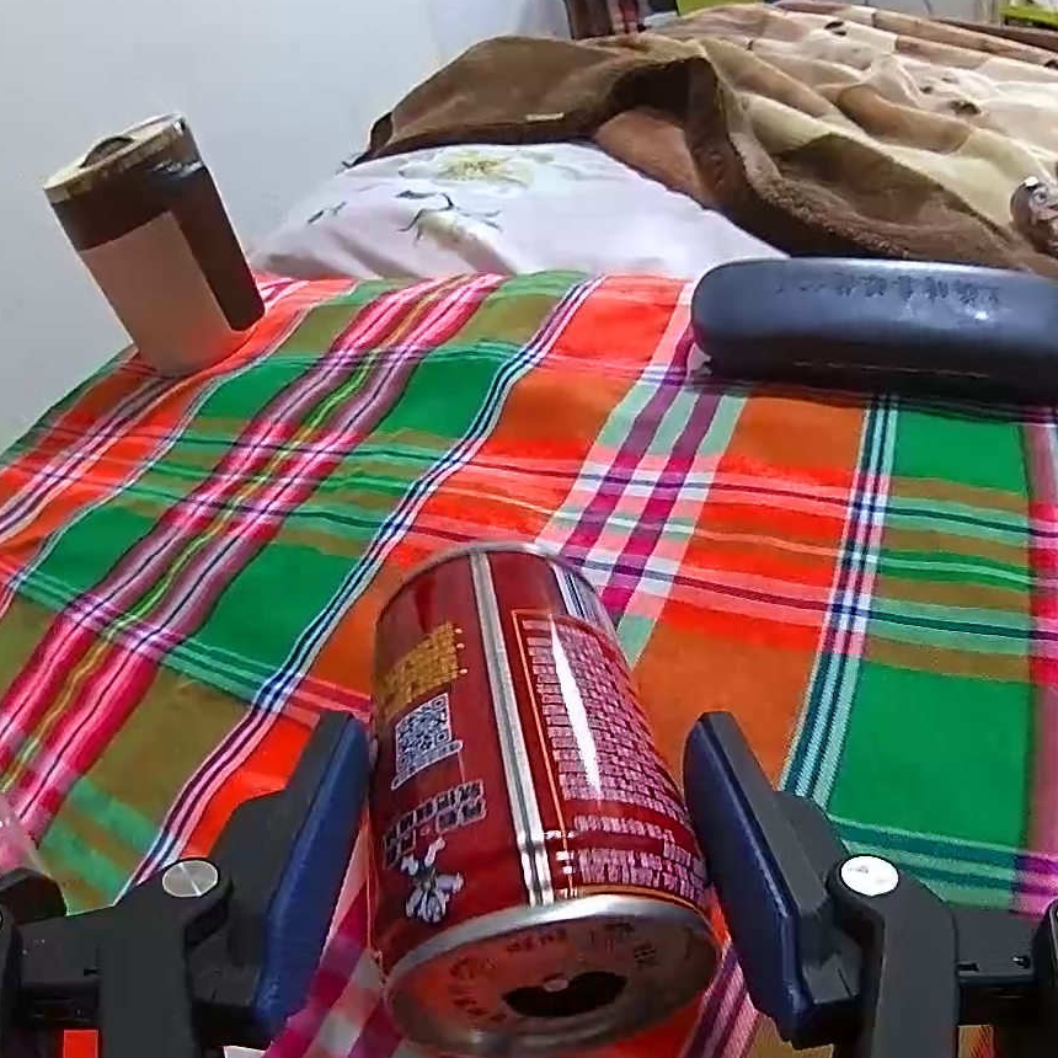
How much jaw opening does the red can require?
~4.4 cm
Along the viewing direction, how far away is the red can?
~9.4 cm
